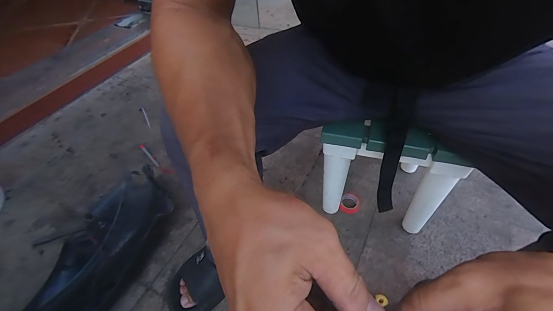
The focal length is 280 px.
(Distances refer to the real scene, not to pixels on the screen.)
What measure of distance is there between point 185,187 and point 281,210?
2.256 ft

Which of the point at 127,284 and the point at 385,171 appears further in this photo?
the point at 127,284

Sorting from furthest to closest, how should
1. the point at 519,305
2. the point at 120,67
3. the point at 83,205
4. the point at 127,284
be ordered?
1. the point at 120,67
2. the point at 83,205
3. the point at 127,284
4. the point at 519,305

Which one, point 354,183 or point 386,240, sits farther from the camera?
point 354,183

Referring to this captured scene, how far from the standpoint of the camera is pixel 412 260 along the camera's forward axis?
0.626m

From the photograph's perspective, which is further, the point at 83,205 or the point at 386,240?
the point at 83,205

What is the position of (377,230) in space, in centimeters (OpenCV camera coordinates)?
(24.9, 18.5, 67.9)

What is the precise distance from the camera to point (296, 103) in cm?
35.4

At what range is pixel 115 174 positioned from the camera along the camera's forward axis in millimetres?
827

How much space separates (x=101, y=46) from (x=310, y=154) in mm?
995

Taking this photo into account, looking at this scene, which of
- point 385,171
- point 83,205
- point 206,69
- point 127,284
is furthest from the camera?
point 83,205

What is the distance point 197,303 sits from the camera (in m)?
0.552

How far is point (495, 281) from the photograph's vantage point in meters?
0.140

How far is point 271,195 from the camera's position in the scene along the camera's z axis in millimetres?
162

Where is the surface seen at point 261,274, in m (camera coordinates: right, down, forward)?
(-0.007, 0.060, 0.139)

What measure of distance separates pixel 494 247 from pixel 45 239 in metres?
1.074

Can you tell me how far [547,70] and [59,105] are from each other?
1322 millimetres

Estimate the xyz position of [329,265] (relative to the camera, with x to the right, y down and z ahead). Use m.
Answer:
(0.029, 0.060, 0.150)

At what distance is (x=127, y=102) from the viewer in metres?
1.056

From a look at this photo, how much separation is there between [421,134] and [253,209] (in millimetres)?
430

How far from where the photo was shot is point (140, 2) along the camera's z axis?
1403mm

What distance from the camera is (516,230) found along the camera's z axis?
2.133ft

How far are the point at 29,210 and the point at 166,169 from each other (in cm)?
36.1
